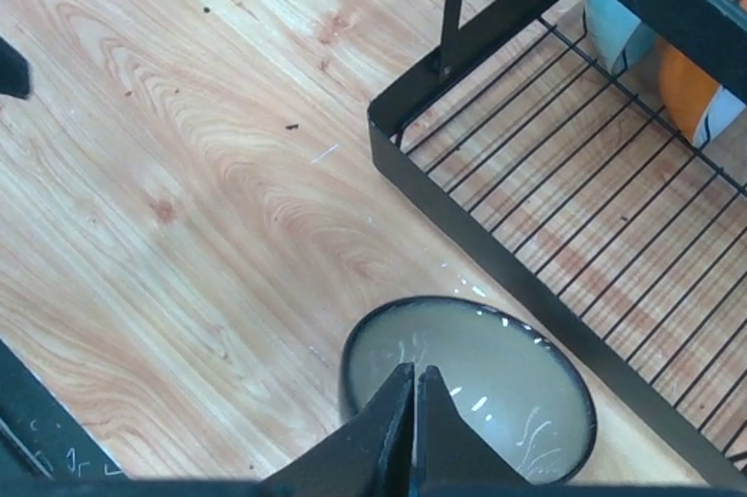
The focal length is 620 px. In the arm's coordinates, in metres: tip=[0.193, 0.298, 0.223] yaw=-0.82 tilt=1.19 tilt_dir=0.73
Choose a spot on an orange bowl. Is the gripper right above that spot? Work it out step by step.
Orange bowl: at (703, 106)
Where the gripper would land: (415, 450)
Offset right in the image ≈ 0.158 m
Offset up in the image ≈ 0.182 m
Image right, in the arm's axes = (cos(yaw), sin(yaw)) = (cos(-0.82), sin(-0.82)) = (0.682, -0.731)
Image up, in the arm's axes = (-sin(yaw), cos(yaw)) = (0.731, 0.682)
Move = offset right × image right + offset up × image up = 0.158 × (0.682, -0.731) + 0.182 × (0.731, 0.682) = (0.241, 0.009) m
Goal = tip + move = (0.193, 0.298) + (0.241, 0.009) = (0.434, 0.307) m
Length of the move = √(0.241² + 0.009²) = 0.241 m
Lined up (within 0.02 m)? 0.241 ≥ 0.02, so no
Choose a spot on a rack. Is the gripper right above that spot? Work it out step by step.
Rack: at (627, 225)
Where the gripper would land: (415, 450)
Offset right in the image ≈ 0.132 m
Offset up in the image ≈ 0.140 m
Image right, in the arm's axes = (cos(yaw), sin(yaw)) = (cos(-0.82), sin(-0.82)) = (0.682, -0.731)
Image up, in the arm's axes = (-sin(yaw), cos(yaw)) = (0.731, 0.682)
Move = offset right × image right + offset up × image up = 0.132 × (0.682, -0.731) + 0.140 × (0.731, 0.682) = (0.192, -0.001) m
Goal = tip + move = (0.193, 0.298) + (0.192, -0.001) = (0.385, 0.297) m
Length of the move = √(0.192² + (-0.001)²) = 0.192 m
Lined up (within 0.02 m)? 0.192 ≥ 0.02, so no
